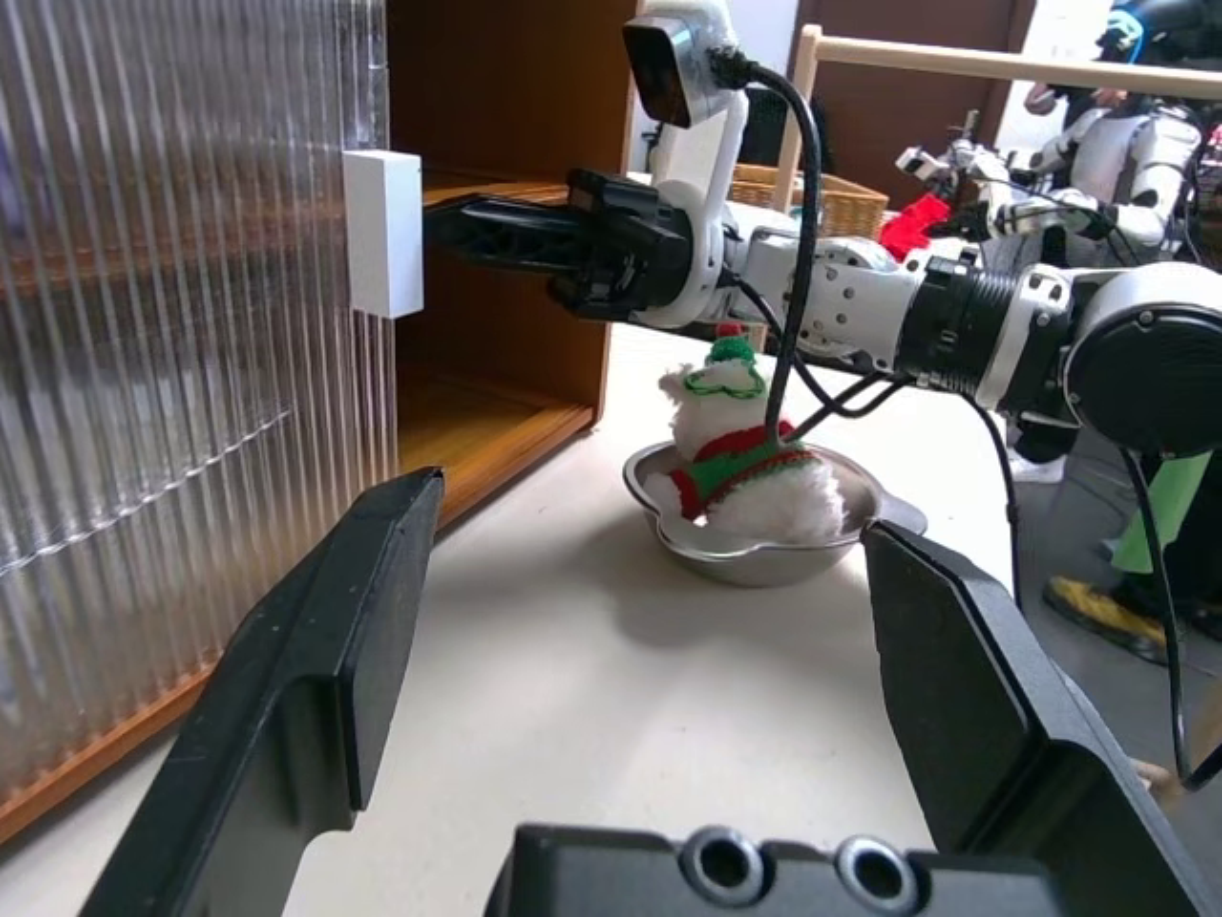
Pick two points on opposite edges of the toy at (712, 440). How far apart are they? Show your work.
Real size: about 10.5 cm
Edge pixels: (669, 375), (781, 543)
Size in pixels = sqrt((781 - 669)^2 + (543 - 375)^2) = 202 px
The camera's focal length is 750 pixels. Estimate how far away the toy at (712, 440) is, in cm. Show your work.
Depth = focal length * real size / size in pixels = 750 * 10.5 / 202 = 39.0 cm
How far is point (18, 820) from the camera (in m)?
0.204
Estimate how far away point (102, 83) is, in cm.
17.1
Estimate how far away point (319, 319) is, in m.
0.251
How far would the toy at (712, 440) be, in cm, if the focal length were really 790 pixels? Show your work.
Depth = focal length * real size / size in pixels = 790 * 10.5 / 202 = 41.1 cm
